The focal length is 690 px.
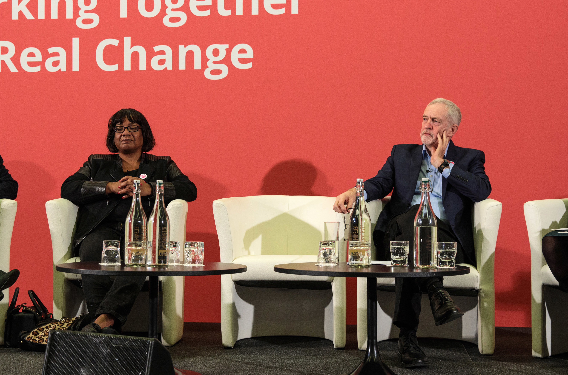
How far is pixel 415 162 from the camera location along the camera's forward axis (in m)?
3.33

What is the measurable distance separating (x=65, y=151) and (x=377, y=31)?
2.02 metres

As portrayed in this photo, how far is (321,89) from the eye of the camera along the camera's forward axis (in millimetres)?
4068

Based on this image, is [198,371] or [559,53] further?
[559,53]

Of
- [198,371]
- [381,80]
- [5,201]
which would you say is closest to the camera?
[198,371]

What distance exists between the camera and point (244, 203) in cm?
363

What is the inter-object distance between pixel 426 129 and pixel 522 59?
1.02m

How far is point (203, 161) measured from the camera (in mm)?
4149

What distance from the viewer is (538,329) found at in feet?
9.92

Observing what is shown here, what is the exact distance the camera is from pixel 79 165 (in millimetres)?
4227

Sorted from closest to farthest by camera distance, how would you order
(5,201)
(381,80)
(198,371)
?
(198,371) → (5,201) → (381,80)

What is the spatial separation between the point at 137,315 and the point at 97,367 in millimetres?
1393

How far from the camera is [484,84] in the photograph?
3945mm

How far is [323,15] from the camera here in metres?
4.07

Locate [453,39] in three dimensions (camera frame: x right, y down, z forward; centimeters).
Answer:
(98, -85, 398)

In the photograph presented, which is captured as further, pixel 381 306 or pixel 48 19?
pixel 48 19

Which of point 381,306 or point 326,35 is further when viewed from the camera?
point 326,35

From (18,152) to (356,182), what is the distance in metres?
2.23

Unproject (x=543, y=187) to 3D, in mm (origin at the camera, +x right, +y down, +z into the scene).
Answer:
(1469, 0, 3898)

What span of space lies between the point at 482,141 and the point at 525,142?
0.24 metres

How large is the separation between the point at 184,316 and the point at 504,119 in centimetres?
221

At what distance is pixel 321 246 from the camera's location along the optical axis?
8.16 feet

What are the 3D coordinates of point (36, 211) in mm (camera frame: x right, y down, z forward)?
(-1528, 151, 4230)
